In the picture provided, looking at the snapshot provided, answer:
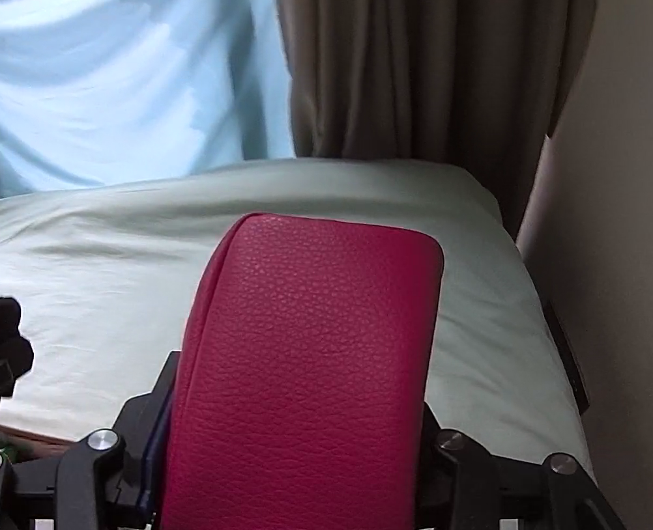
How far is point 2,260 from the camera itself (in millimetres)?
564

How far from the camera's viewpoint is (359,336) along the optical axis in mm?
90

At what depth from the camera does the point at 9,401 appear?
38.5 centimetres

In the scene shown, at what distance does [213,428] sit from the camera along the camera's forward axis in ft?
0.255

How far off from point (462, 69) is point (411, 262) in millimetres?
688

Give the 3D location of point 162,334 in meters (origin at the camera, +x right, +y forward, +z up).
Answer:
(-0.206, 0.472, -0.090)

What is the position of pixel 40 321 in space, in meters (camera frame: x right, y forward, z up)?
(-0.418, 0.478, -0.087)

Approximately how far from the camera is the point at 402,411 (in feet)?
0.268

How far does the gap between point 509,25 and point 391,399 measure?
70.3cm

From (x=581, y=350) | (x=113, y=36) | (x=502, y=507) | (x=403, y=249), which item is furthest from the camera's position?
(x=113, y=36)

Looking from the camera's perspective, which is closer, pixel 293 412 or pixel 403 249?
pixel 293 412

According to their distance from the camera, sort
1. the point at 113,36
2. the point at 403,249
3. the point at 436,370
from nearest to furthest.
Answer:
the point at 403,249
the point at 436,370
the point at 113,36

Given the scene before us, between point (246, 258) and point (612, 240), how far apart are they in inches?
24.69

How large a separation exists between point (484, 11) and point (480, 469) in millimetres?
710

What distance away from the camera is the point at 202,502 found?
0.070 metres

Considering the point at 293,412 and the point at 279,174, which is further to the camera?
the point at 279,174

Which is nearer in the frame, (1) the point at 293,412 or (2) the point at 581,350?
(1) the point at 293,412

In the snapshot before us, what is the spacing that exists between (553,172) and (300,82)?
19.56 inches

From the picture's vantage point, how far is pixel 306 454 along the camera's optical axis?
76 millimetres

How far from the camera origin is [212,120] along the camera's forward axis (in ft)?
2.808

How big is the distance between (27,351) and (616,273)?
0.692 meters

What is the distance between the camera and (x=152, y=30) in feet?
2.219

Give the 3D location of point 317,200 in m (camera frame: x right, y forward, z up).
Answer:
(-0.014, 0.609, 0.098)
